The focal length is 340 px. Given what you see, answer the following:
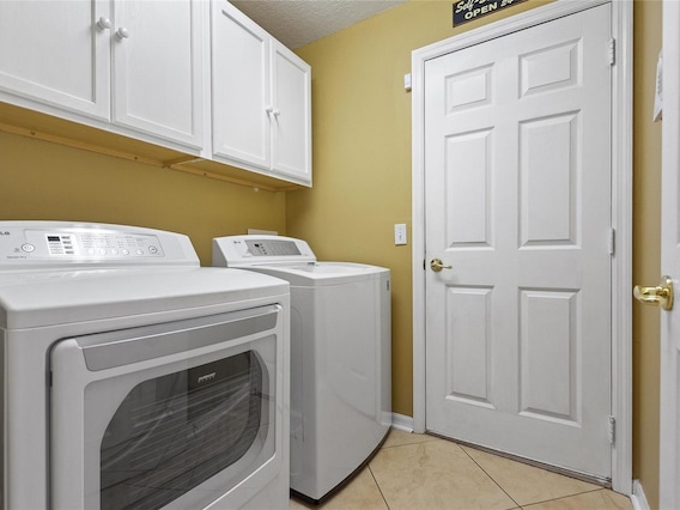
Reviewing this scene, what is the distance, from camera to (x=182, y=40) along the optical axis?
1429 mm

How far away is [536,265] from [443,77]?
110 centimetres

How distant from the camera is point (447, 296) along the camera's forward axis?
1858 millimetres

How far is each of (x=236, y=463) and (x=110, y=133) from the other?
3.94 ft

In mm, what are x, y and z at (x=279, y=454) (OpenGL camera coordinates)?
(-195, -647, -1122)

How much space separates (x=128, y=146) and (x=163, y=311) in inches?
39.8

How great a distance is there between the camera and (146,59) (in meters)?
1.31

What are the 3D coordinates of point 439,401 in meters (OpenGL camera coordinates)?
(0.55, -0.80, -1.88)

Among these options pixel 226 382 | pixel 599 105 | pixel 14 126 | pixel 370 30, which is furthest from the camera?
pixel 370 30

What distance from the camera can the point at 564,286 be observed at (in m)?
1.55

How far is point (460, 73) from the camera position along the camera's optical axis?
181 centimetres

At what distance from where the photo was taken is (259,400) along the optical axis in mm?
1085

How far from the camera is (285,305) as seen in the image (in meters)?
1.15

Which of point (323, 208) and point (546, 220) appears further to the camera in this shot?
point (323, 208)

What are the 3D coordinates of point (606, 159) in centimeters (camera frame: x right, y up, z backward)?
(115, 41, -146)

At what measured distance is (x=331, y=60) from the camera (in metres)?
2.26

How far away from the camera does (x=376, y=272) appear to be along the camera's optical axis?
1749 mm

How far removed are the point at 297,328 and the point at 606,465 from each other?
4.76 feet

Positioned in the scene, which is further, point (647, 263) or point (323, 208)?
point (323, 208)

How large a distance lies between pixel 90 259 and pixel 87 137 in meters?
0.53

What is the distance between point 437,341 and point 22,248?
1772 millimetres

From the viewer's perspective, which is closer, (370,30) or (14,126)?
(14,126)

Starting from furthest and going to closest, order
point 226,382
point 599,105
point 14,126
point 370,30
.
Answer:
1. point 370,30
2. point 599,105
3. point 14,126
4. point 226,382
